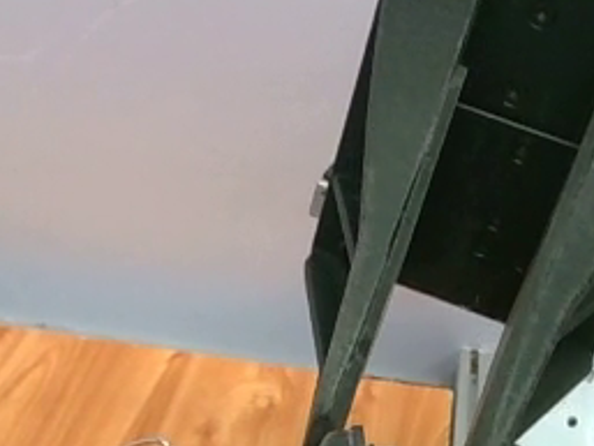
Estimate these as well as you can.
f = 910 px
Check: the point at (273, 128) nearer than 38 cm to camera? Answer yes or no.
no
Would you say the point at (88, 301) is behind the point at (562, 428), depth-wise, from the camera's view? Answer yes or no.
yes
Based on this photo, what's the distance between the point at (562, 428) and the point at (391, 310) in cm? No need to be exact.
35 cm
Give the depth of the point at (391, 310) relative to the camera. [cm] No need to be exact.
85 cm
